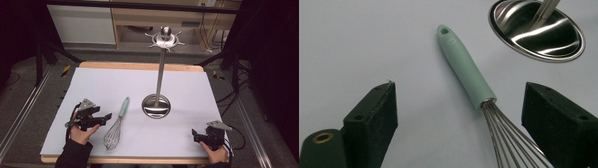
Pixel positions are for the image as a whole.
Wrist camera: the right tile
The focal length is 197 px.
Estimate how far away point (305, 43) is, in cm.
22.5
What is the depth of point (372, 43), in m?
0.237
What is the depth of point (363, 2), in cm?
28.2
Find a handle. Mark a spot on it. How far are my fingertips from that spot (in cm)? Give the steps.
Where the fingertips would meet: pixel (455, 97), depth ≈ 11.4 cm
Handle: pixel (464, 68), depth ≈ 20.2 cm
Ahead = object depth - fingertip depth = 20.2 - 11.4 = 8.8 cm
Right of the fingertips ≈ 1.7 cm
Down from the fingertips ≈ -2.4 cm
Total distance = √(ahead² + right² + down²) = √(8.8² + 1.7² + (-2.4)²) = 9.3 cm
